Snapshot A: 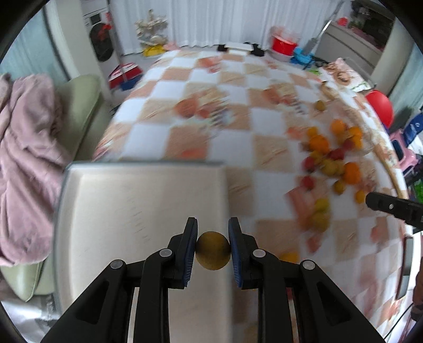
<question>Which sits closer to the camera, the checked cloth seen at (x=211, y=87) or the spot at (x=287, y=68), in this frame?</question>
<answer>The checked cloth seen at (x=211, y=87).</answer>
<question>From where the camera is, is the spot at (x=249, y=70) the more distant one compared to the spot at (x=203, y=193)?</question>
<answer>yes</answer>
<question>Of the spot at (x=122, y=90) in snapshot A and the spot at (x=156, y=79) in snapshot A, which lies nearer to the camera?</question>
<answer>the spot at (x=156, y=79) in snapshot A</answer>
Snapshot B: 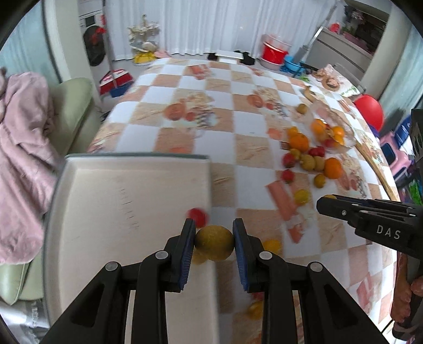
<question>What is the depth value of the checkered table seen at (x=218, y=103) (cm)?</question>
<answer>That's 32.0 cm.</answer>
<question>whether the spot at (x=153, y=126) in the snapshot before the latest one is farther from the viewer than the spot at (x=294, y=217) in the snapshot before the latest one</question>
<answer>yes</answer>
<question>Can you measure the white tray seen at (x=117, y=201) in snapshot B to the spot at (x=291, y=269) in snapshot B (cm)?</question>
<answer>Estimated: 20.0 cm.</answer>
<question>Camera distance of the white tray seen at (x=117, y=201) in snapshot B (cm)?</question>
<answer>Roughly 18.7 cm from the viewpoint.</answer>
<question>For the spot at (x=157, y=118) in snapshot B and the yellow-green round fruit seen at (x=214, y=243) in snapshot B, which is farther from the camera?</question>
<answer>The spot at (x=157, y=118) in snapshot B, I'd say.</answer>
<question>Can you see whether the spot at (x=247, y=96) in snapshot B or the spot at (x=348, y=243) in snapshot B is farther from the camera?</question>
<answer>It would be the spot at (x=247, y=96) in snapshot B.</answer>
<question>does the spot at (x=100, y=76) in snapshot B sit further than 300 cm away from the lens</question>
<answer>no</answer>
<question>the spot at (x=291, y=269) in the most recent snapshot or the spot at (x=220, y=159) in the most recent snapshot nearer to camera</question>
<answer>The spot at (x=291, y=269) in the most recent snapshot is nearer.</answer>
